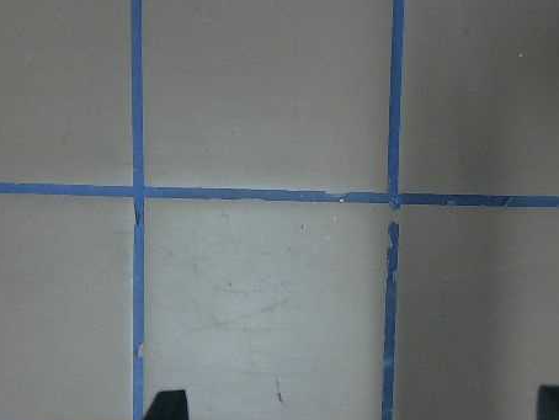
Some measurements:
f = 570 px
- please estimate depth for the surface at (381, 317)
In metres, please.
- 0.534 m
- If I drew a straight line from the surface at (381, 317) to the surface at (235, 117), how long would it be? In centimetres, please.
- 23.0 cm
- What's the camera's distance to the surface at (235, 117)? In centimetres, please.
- 52.9 cm
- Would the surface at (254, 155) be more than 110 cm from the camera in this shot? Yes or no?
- no
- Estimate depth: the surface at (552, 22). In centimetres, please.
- 48.8 cm
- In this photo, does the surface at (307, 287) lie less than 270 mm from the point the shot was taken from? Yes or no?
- no
